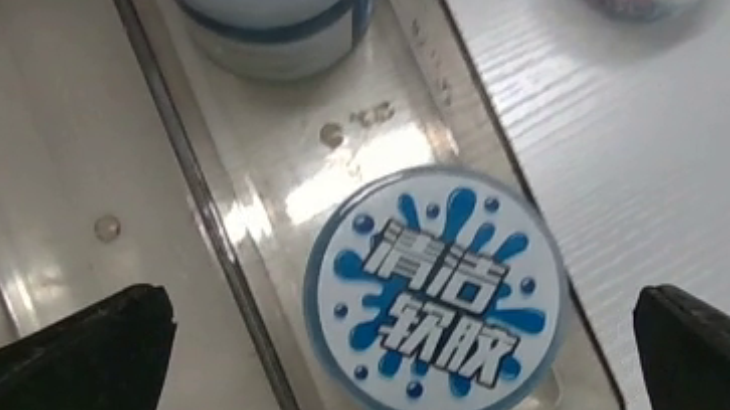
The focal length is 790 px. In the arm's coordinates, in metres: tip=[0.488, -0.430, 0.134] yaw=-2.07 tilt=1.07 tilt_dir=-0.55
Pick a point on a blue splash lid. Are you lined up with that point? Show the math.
Blue splash lid: pixel (437, 294)
Going straight down, the gripper lands at: (392, 311)
Error right in the picture ≈ 0.011 m
Error up in the picture ≈ 0.005 m
Picture right, in the arm's axes = (cos(yaw), sin(yaw)) = (cos(-2.07), sin(-2.07)) = (-0.479, -0.878)
Picture up, in the arm's axes = (-sin(yaw), cos(yaw)) = (0.878, -0.479)
Move = error right · picture right + error up · picture up = 0.011 · (-0.479, -0.878) + 0.005 · (0.878, -0.479) = (-0.001, -0.012) m
Goal = tip + move = (0.488, -0.430) + (-0.001, -0.012) = (0.487, -0.442) m
Length of the move = √((-0.001)² + (-0.012)²) = 0.012 m
Lined up (within 0.02 m)? 0.012 < 0.02, so yes
